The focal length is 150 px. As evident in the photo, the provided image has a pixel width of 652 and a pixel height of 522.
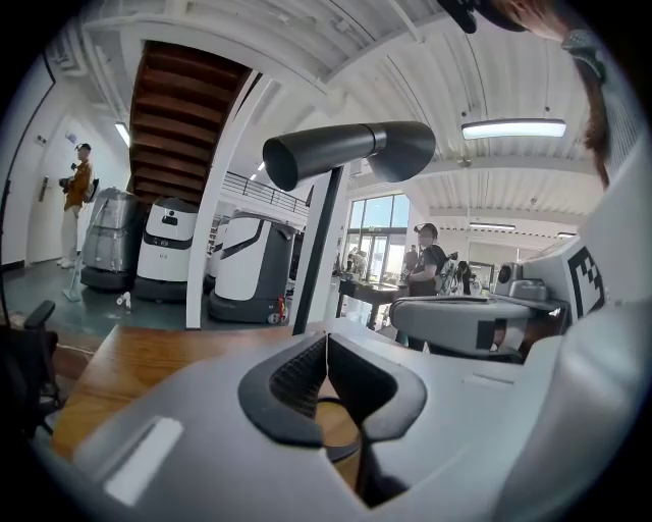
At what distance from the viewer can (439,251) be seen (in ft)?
3.952

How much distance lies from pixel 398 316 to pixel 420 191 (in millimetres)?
3811

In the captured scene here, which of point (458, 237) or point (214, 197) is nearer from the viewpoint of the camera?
point (214, 197)

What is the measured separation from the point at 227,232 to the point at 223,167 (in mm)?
585

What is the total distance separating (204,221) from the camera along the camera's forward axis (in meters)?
0.881

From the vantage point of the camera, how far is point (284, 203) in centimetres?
684.9

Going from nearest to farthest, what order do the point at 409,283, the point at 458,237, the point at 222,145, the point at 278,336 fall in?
the point at 278,336 < the point at 222,145 < the point at 409,283 < the point at 458,237

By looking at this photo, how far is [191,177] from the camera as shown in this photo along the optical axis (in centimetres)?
166.6

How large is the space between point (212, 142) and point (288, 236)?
5.106 ft

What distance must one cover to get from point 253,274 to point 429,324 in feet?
4.653

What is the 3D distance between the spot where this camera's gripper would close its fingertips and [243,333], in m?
0.525

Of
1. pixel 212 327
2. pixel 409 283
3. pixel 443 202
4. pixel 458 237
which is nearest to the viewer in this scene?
pixel 212 327

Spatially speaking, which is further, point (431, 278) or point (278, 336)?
point (431, 278)

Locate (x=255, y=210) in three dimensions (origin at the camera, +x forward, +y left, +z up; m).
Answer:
(5.862, 2.895, 1.996)

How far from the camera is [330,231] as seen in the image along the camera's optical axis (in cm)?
123.0

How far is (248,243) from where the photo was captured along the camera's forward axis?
4.172ft

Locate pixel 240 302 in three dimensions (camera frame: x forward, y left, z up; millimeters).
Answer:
(1264, 766, -393)

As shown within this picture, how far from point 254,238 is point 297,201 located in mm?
6363

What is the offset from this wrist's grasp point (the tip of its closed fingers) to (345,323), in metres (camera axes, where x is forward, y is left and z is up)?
(0.702, -0.104, -0.306)

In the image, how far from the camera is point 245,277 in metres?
1.274

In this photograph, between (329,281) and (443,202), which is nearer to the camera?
(329,281)

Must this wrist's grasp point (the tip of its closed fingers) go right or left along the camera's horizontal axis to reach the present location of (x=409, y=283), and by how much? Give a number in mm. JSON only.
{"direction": "right", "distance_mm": 803}

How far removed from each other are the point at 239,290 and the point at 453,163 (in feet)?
10.611

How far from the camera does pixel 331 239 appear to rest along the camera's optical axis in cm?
124.8

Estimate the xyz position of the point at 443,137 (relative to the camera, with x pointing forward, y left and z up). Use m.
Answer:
(1.413, -1.564, 1.617)

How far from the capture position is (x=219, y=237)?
1.863 m

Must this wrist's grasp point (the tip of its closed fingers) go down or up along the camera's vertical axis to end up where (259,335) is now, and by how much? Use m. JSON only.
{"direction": "down", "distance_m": 0.229}
